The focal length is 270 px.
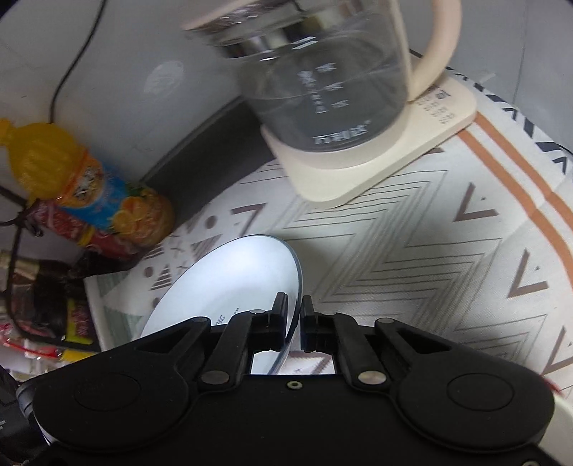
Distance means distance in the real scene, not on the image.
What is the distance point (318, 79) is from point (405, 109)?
3.89 inches

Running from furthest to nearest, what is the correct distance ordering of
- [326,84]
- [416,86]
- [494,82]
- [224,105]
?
[494,82] > [224,105] > [416,86] > [326,84]

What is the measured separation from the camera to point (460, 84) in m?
0.20

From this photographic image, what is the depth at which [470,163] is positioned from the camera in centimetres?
20.2

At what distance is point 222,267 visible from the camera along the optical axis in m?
0.20

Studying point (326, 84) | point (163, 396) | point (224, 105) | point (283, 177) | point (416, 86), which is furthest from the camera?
point (224, 105)

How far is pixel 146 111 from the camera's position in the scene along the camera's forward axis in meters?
0.26

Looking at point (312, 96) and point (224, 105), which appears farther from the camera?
point (224, 105)

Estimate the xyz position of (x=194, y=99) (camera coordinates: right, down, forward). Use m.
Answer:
(-0.124, -0.170, 0.283)

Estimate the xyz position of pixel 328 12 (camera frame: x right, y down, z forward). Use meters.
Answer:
(0.019, -0.121, 0.105)

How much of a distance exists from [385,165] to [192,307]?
0.647 ft

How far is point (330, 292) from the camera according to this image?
218 mm

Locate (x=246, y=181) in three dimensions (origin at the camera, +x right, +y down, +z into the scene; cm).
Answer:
(-5.3, -6.1, 29.3)

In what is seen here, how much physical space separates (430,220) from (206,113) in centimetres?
28.9

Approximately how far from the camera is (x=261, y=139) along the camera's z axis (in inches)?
12.01

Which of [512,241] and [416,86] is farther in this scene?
[416,86]

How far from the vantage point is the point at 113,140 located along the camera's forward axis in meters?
0.27

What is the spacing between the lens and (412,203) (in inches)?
8.38

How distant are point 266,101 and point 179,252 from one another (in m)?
0.21

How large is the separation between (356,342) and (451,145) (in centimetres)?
22.7

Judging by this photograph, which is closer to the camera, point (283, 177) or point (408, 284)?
point (408, 284)

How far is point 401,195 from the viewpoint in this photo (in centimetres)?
21.9

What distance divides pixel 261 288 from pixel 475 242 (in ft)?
0.56
